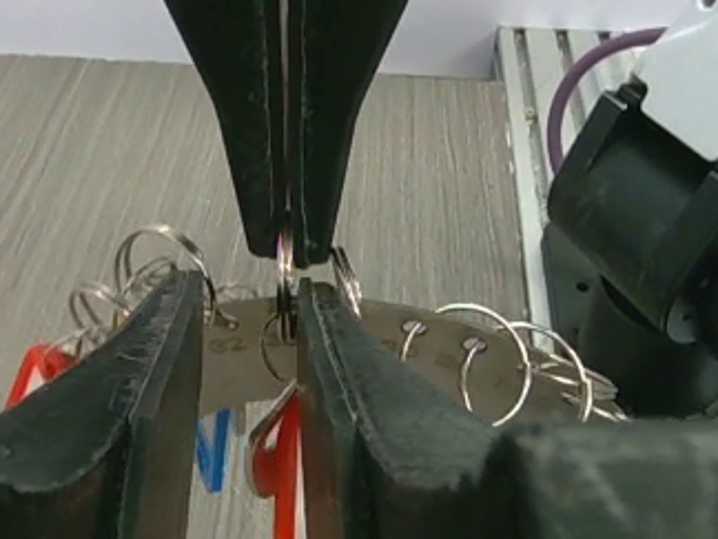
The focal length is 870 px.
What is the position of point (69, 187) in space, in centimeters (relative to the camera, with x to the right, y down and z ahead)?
(-17.3, -4.9, 50.3)

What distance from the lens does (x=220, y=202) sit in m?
0.50

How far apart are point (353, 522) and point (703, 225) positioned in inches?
10.19

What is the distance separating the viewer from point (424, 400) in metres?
0.09

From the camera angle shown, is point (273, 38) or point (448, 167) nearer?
point (273, 38)

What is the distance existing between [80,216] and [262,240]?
0.37 m

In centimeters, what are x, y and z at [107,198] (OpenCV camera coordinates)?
(-14.8, -4.2, 49.8)

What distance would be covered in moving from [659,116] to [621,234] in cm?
4.3

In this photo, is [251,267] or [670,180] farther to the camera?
[251,267]

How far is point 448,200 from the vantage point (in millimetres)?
510

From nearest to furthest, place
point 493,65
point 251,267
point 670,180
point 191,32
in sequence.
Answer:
1. point 191,32
2. point 670,180
3. point 251,267
4. point 493,65

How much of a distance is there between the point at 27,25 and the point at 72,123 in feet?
0.52

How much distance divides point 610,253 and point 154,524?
26.7 centimetres

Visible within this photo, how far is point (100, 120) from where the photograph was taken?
0.55m

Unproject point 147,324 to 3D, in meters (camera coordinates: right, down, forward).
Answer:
(-0.028, 0.007, 0.113)

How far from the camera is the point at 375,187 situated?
515 millimetres

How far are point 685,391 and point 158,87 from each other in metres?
0.38

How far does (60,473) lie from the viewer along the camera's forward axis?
0.07 metres

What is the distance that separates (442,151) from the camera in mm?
541

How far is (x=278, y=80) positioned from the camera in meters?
0.12

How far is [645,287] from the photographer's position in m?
0.32

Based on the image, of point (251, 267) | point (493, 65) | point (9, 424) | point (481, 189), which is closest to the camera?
point (9, 424)

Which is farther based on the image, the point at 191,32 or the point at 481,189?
the point at 481,189
